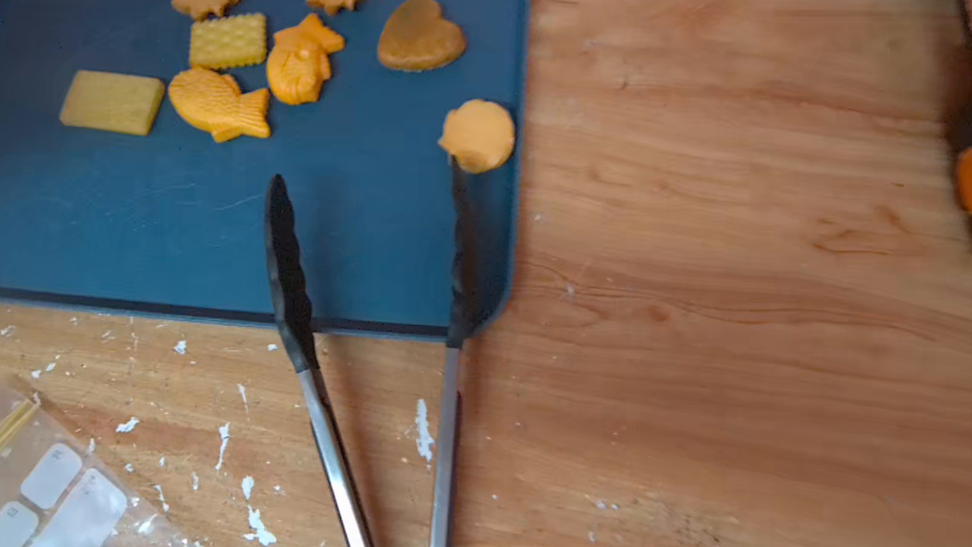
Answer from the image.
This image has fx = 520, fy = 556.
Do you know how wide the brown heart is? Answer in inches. 1.8
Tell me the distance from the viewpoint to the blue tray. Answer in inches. 12.1
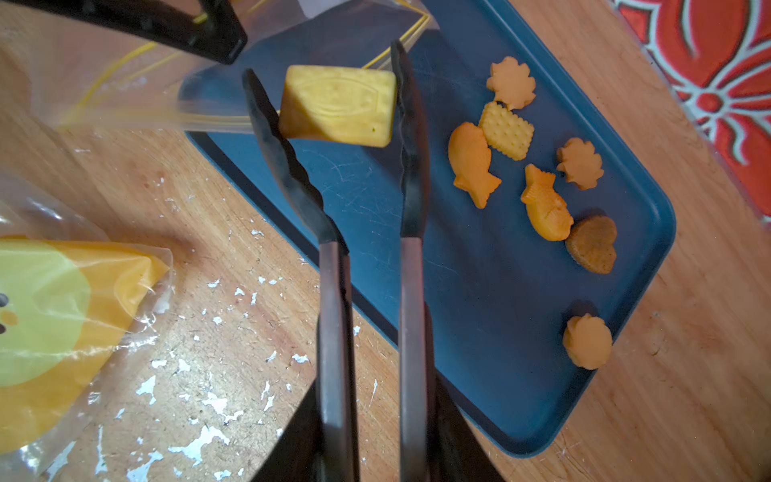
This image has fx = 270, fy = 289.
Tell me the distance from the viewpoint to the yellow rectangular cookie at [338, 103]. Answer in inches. 4.3
